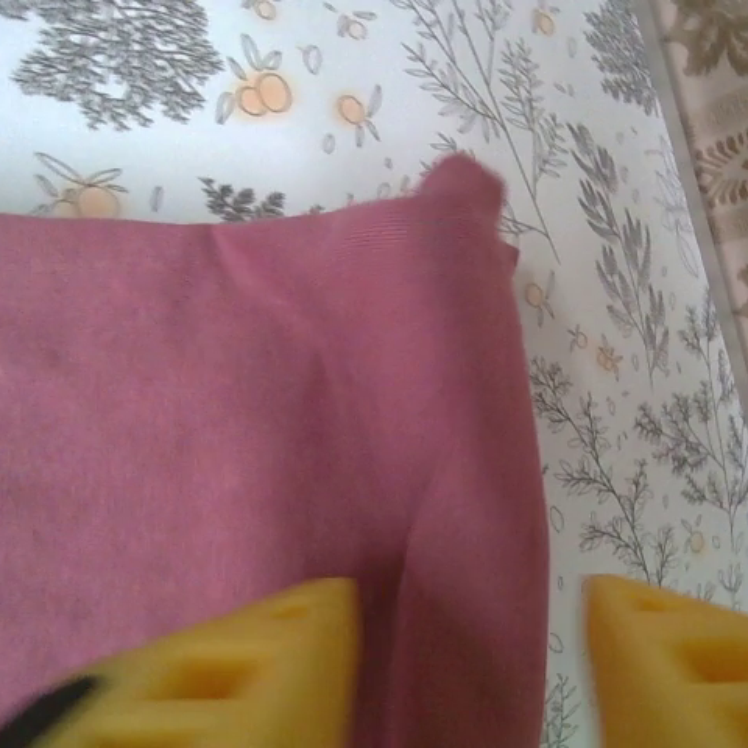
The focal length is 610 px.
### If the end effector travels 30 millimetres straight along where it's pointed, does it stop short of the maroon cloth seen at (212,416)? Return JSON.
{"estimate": true}

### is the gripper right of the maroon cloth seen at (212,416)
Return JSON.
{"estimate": true}

